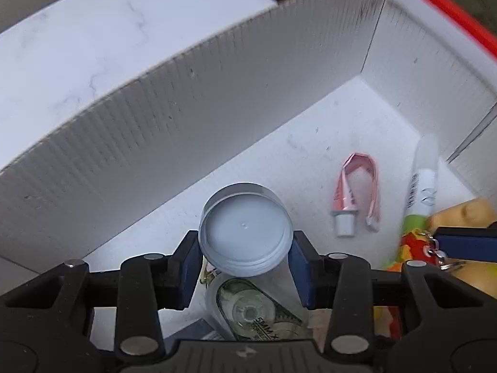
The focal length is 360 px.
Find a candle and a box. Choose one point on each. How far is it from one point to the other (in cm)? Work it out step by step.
Candle: at (245, 236), depth ≈ 14.4 cm
Box: at (201, 83), depth ≈ 16.1 cm
Offset across the image ≈ 6.8 cm
Depth offset = 16.1 − 14.4 = 1.7 cm
Total distance = √(offset across the image² + depth offset²) = √(6.8² + 1.7²) = 7.0 cm
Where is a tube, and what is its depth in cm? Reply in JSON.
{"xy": [343, 198], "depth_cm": 20.0}
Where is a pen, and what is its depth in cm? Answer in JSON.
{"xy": [422, 180], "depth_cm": 20.9}
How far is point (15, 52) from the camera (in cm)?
29.3
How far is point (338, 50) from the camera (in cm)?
21.8
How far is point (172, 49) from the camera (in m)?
0.287
